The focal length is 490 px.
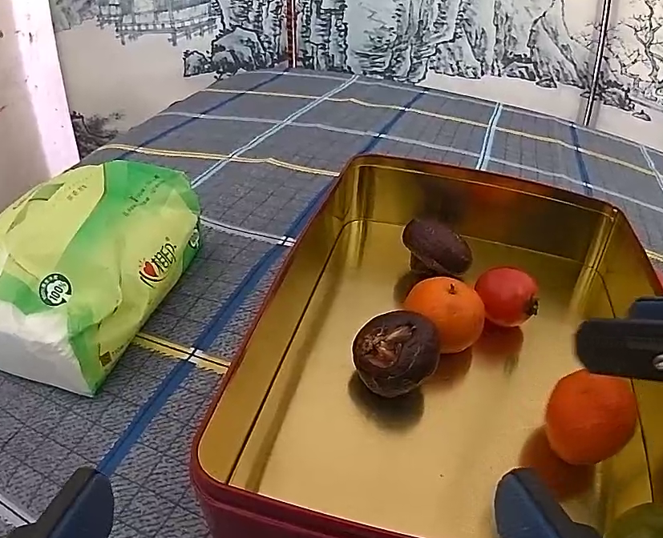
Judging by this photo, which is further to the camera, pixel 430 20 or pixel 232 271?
pixel 430 20

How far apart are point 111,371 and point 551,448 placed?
20.1 centimetres

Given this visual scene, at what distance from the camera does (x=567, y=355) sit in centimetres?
23.0

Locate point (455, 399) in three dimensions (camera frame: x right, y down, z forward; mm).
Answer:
(55, 56, 206)

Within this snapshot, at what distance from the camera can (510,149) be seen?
1.559ft

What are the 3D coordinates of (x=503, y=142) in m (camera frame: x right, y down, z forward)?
(0.182, -0.138, 0.492)

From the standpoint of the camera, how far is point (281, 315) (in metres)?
0.205

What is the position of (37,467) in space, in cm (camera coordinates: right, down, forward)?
(-12.1, 7.8, 16.5)

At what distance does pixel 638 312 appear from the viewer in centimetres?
16.7

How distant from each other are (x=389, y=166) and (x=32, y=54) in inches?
36.55

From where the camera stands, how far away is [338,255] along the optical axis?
11.48 inches

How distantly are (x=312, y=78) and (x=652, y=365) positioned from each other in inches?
25.34

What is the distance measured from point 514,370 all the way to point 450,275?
6.6 centimetres

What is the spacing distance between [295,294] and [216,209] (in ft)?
0.464

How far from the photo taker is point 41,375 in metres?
0.194

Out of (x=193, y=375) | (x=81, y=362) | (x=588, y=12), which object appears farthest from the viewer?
(x=588, y=12)

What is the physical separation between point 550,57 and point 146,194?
2.234ft

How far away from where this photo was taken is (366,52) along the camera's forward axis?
0.740 meters

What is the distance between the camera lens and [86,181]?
0.232 m

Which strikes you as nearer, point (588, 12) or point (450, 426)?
point (450, 426)

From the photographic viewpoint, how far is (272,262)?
287 mm

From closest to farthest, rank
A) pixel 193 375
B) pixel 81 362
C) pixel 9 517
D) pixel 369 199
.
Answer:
pixel 9 517 < pixel 81 362 < pixel 193 375 < pixel 369 199

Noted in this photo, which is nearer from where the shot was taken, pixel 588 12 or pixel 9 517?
pixel 9 517
